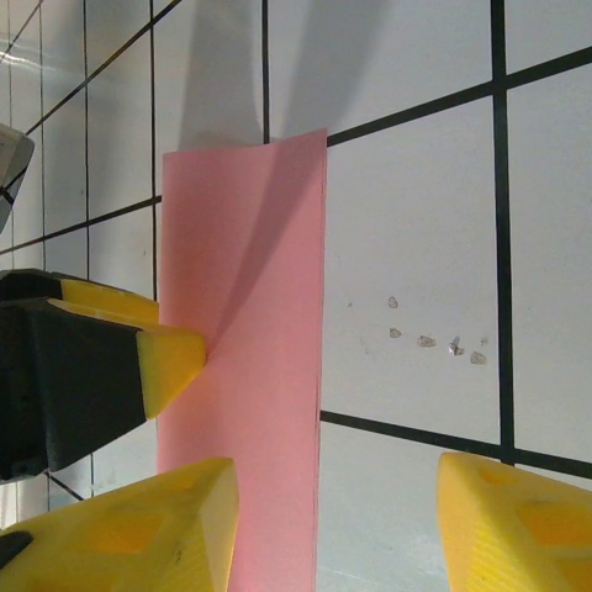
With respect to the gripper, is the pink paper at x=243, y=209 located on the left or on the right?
To line up with the pink paper at x=243, y=209, the gripper must shift left.
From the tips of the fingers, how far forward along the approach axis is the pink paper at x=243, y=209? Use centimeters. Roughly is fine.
Counting only the direction the gripper points, the pink paper at x=243, y=209 is ahead of the jaw tips by 14 centimeters.
